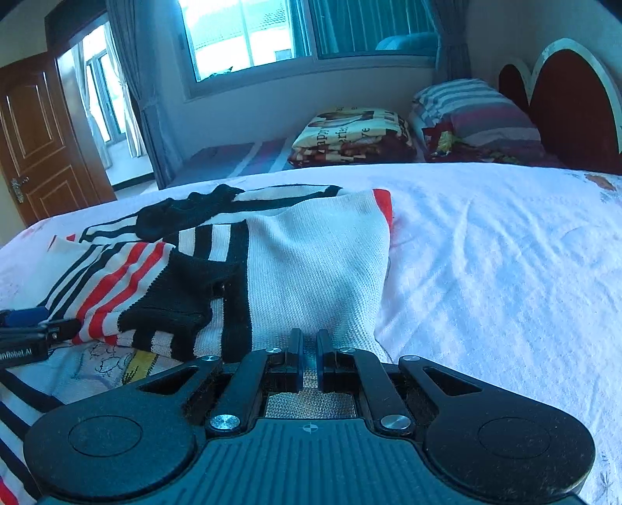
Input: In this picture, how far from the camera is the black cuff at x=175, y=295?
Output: Close to 20.5 cm.
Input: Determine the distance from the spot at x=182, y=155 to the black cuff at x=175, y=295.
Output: Straight line: 184.3 cm.
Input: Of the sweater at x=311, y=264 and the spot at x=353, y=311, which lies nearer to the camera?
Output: Going with the spot at x=353, y=311.
